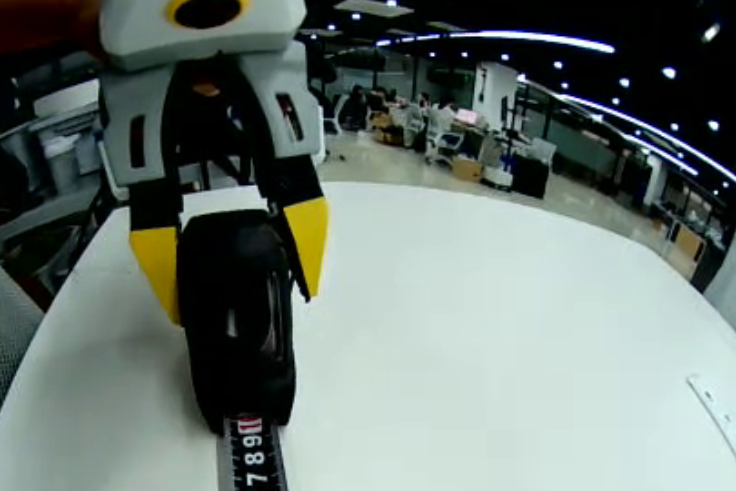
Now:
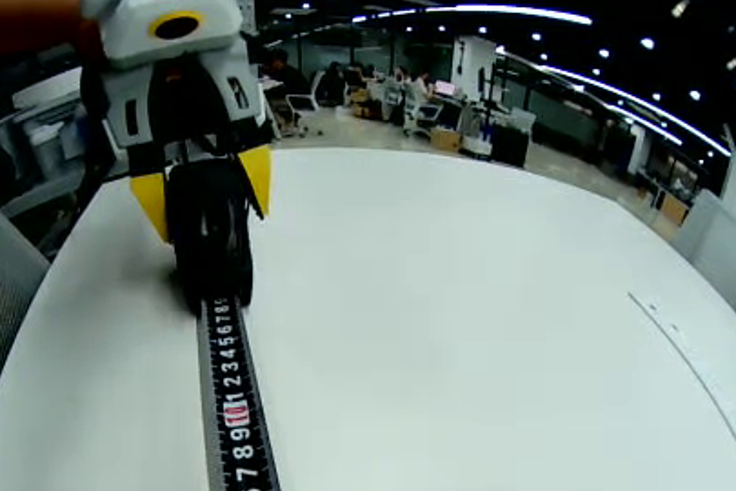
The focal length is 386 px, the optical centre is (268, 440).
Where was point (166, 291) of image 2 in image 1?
[179, 382]
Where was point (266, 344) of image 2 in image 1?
[311, 487]
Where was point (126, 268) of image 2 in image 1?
[130, 336]
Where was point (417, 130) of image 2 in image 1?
[438, 157]
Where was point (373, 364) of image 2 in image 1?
out of view
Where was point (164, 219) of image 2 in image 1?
[178, 294]
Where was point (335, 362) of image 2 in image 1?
out of view
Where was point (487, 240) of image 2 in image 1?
[552, 317]
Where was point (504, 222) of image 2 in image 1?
[563, 289]
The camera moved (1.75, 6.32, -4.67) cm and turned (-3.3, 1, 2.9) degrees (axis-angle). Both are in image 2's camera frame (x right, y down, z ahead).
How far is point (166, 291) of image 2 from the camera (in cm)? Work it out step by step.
Match in image 1: (179, 382)
Lens distortion: too large to triangulate
Depth by eye ≈ 24.9 cm
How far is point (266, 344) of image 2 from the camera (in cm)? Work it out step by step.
Match in image 1: (311, 487)
Lens distortion: small
Without the rotation = (311, 487) rotated by (3.3, -1, -2.9) degrees = (306, 462)
Disparity in y = 462 - 344 = 118 px
Pixels from centre = 462 - 440 = 22 px
Depth = (focal length × move down - pixels from centre × move ahead) / disparity = (386 × 6.32 - 22 × (-4.67)) / 118 = (2439.52 - (-102.74)) / 118 = 2542.26 / 118 = 21.5 cm
